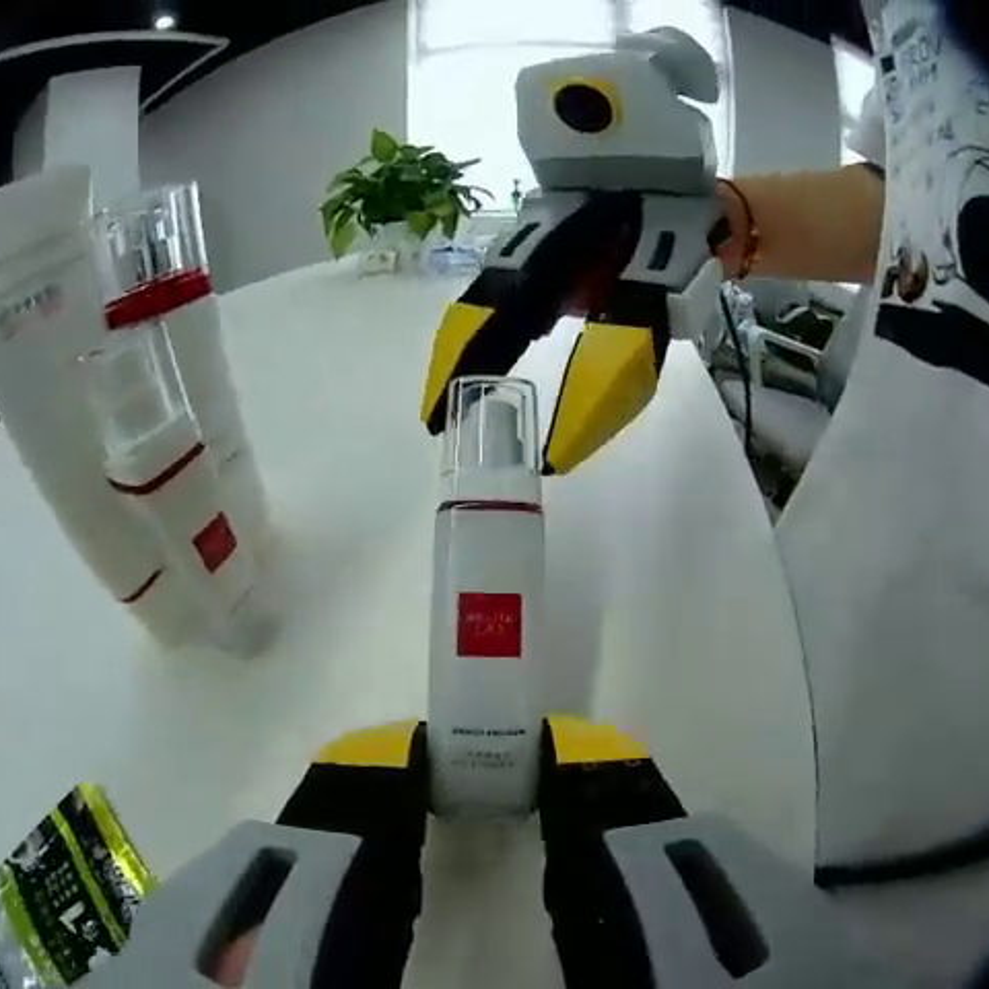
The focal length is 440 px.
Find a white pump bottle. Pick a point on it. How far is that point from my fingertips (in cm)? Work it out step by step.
Where the fingertips would meet: at (462, 688), depth ≈ 12.4 cm
White pump bottle: at (487, 598), depth ≈ 10.6 cm
Ahead = object depth − fingertip depth = 10.6 − 12.4 = -1.8 cm
Right of the fingertips ≈ 0.7 cm
Down from the fingertips ≈ -3.1 cm
Total distance = √(ahead² + right² + down²) = √((-1.8)² + 0.7² + (-3.1)²) = 3.7 cm
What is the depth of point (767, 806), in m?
0.095
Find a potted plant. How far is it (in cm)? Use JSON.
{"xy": [400, 196], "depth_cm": 78.2}
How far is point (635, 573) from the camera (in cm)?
17.8
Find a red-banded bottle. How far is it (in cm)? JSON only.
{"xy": [167, 299], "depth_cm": 10.7}
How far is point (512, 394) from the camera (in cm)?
12.8
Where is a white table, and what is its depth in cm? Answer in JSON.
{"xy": [349, 454], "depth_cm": 25.4}
